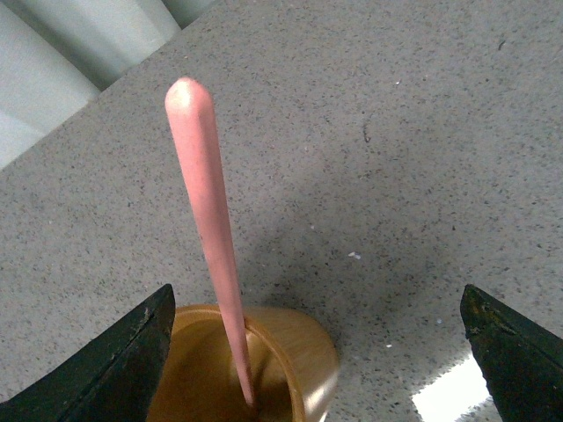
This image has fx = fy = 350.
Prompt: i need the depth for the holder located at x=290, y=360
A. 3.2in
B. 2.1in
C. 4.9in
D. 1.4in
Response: C

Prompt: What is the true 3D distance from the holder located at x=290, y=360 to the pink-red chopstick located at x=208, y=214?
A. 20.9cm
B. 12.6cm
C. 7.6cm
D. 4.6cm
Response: C

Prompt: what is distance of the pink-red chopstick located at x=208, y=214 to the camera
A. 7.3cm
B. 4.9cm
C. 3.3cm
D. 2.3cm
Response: A

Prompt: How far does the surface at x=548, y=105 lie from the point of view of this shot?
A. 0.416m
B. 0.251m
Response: B

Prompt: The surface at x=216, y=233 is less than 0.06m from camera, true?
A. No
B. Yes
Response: A

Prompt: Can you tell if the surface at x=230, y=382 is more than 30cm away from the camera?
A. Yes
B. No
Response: B

